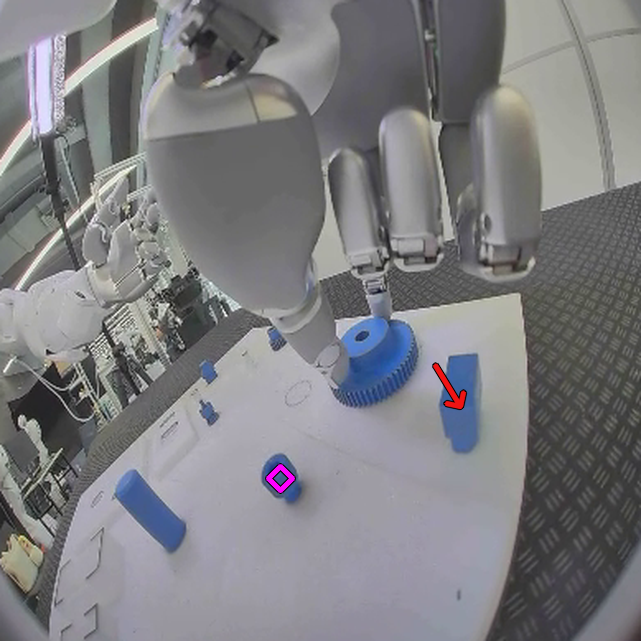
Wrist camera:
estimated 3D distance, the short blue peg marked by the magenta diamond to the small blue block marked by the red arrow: 69 millimetres
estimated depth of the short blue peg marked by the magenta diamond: 74 millimetres
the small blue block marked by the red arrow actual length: 31 millimetres
